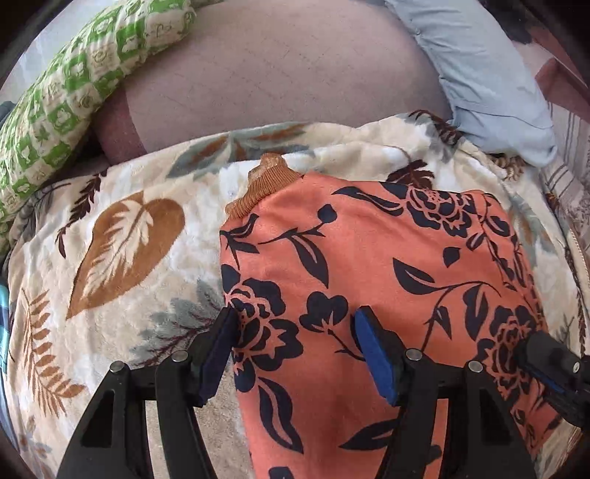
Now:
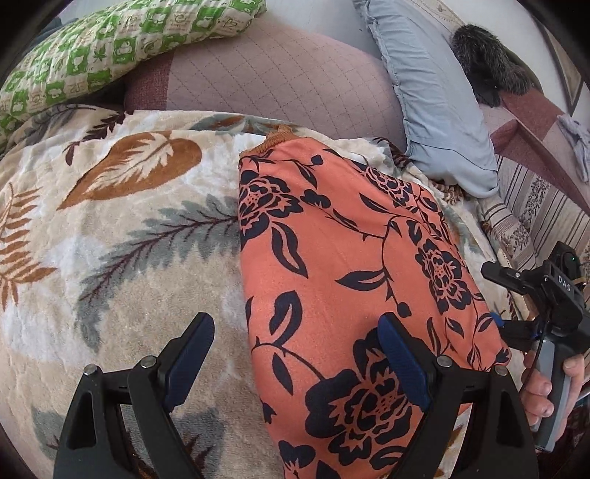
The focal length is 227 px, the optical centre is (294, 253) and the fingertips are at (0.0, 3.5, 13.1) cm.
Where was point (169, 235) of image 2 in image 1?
[166, 351]
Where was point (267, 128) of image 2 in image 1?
[261, 141]
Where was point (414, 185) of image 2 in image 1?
[476, 196]
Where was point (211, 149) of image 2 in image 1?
[193, 202]
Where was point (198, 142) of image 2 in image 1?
[175, 198]
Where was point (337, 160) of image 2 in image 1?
[357, 204]
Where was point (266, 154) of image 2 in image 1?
[248, 225]
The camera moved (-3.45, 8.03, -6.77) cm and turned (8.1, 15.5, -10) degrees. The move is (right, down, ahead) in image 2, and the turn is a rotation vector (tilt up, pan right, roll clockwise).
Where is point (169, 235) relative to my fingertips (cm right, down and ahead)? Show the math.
In image 1: (166, 351)
Lens distortion: too large to triangulate
Estimated depth ≈ 16.0 cm
Right of the camera ≈ -9.9 cm
Down from the camera ≈ -1.4 cm
From the fingertips = (right, down, depth) − fingertips = (-9.9, -1.4, 16.0) − (0.0, 3.5, 13.1) = (-9.9, -4.9, 2.9) cm
If I closed now, would that point be between the fingertips? no
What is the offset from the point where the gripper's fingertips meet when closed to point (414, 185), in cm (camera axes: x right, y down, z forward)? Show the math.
In image 1: (476, 196)
Lens distortion: too large to triangulate
Estimated depth ≈ 22.9 cm
Right of the camera ≈ 14.0 cm
Down from the camera ≈ -8.0 cm
From the fingertips = (right, down, depth) − fingertips = (14.0, -8.0, 22.9) − (0.0, 3.5, 13.1) = (14.0, -11.5, 9.8) cm
If I closed now, would that point be between the fingertips? no
